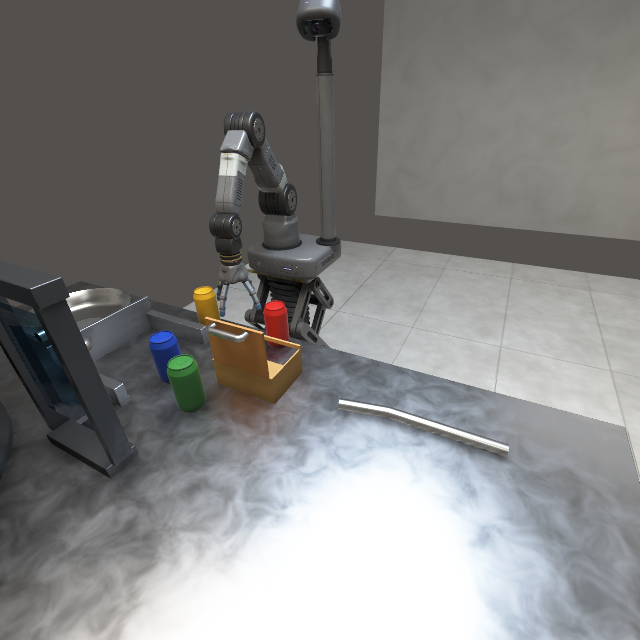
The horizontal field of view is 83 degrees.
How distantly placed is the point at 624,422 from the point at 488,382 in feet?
2.098

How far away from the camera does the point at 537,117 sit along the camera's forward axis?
394.0cm

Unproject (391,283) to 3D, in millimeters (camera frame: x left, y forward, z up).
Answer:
(-652, 3293, 333)

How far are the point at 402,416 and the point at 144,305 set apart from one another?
776 millimetres

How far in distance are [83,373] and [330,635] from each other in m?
0.485

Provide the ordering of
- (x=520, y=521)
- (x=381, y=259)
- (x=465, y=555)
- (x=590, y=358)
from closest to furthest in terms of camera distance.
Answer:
(x=465, y=555) < (x=520, y=521) < (x=590, y=358) < (x=381, y=259)

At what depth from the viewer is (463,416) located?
2.406 ft

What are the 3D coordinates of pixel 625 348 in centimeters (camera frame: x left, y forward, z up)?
(-198.4, 234.4, -18.5)

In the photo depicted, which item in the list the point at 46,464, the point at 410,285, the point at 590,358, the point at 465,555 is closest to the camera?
the point at 465,555

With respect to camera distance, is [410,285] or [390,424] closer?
[390,424]

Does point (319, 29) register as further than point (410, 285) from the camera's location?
No

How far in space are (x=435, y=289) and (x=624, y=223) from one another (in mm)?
2664

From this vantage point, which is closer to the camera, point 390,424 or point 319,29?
point 390,424

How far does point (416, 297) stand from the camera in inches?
119.82

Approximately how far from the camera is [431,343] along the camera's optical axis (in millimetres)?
2461

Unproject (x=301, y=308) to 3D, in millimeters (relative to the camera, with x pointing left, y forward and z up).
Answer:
(68, 1332, 42)

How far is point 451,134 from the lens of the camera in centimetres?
438.4

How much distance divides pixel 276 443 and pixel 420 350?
1864 mm

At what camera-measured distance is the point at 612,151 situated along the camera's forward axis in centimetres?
379.2

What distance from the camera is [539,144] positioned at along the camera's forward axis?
404.2 centimetres

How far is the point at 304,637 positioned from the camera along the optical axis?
437 millimetres

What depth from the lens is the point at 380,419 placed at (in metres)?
0.733

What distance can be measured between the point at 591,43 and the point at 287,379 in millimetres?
4737
